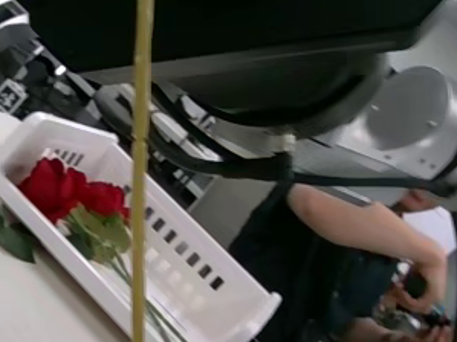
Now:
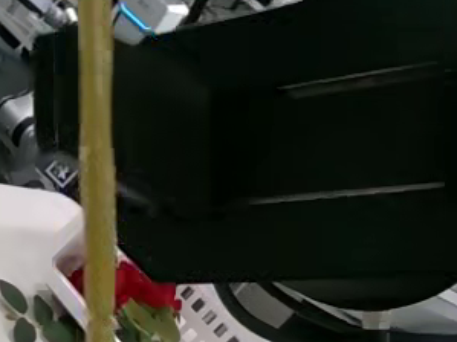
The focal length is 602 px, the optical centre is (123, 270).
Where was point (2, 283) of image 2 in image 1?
out of view
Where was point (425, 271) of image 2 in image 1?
[305, 34]
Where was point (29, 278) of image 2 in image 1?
out of view
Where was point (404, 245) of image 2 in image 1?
[286, 12]
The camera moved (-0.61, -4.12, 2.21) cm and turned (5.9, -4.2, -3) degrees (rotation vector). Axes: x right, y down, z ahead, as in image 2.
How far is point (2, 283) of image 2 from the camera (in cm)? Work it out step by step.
Match in image 1: out of view, so can't triangulate
Depth: about 65.1 cm
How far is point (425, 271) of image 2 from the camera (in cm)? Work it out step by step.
Match in image 1: (305, 34)
Lens distortion: small
With the camera's turn undone = (305, 34) rotated by (-5.9, 4.2, 3) degrees = (358, 109)
Disparity in y = 109 - 271 = -162 px
Pixels from centre = 109 - 270 = -161 px
Depth = (focal length * move down - pixels from centre * move ahead) / disparity = (602 * (-4.12) - (-161) * 2.21) / (-162) = (-2480.24 - (-355.81)) / (-162) = -2124.43 / (-162) = 13.1 cm
